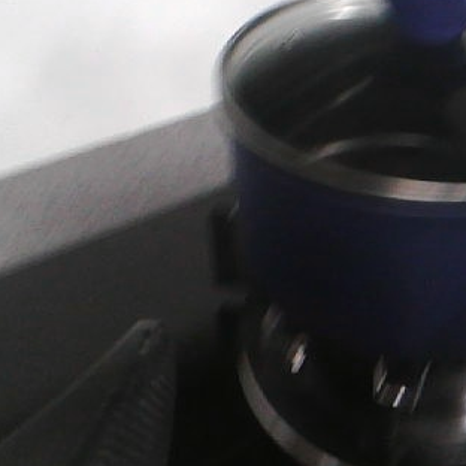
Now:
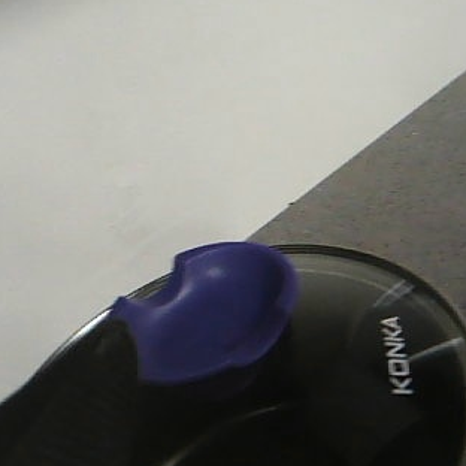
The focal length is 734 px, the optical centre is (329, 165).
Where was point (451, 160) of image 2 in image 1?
out of view
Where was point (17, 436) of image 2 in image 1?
on the gripper
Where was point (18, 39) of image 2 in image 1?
out of view
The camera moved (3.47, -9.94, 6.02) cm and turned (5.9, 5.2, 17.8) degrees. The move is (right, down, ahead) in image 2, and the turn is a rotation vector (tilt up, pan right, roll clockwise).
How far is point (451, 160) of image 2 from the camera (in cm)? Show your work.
Match in image 1: out of view, so can't triangulate
Depth by eye: about 62.7 cm
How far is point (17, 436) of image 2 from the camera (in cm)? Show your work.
Match in image 1: it moves with the camera, so can't triangulate
Depth by eye: about 7.7 cm
